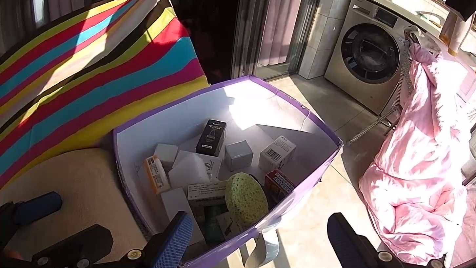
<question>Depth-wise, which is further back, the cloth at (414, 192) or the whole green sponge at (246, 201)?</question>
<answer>The cloth</answer>
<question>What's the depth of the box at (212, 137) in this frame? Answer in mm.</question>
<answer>~379mm</answer>
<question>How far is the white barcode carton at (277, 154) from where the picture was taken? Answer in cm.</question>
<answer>~37.4cm</answer>
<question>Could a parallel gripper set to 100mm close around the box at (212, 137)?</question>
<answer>Yes</answer>
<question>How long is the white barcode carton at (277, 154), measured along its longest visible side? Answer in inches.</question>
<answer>~3.1in</answer>
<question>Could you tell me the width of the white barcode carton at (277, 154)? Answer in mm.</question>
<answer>~46mm</answer>
